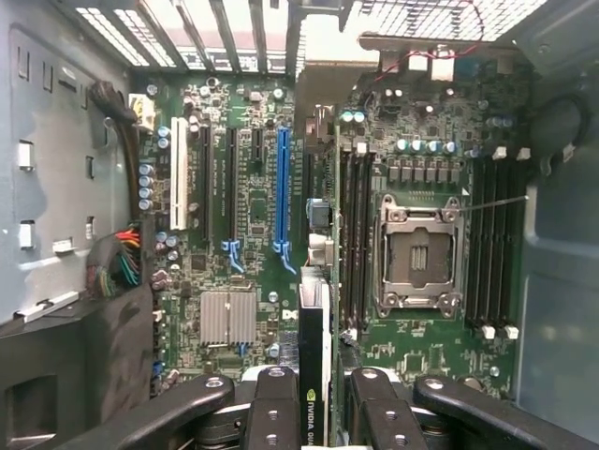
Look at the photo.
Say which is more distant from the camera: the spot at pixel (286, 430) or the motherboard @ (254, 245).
the motherboard @ (254, 245)
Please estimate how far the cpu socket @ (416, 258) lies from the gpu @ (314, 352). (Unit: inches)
8.3 in
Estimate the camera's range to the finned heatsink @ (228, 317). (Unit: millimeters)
301 mm
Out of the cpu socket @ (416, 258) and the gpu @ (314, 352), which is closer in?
the gpu
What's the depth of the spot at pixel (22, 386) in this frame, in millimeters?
168 mm
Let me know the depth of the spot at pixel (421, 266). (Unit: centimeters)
31.0 cm
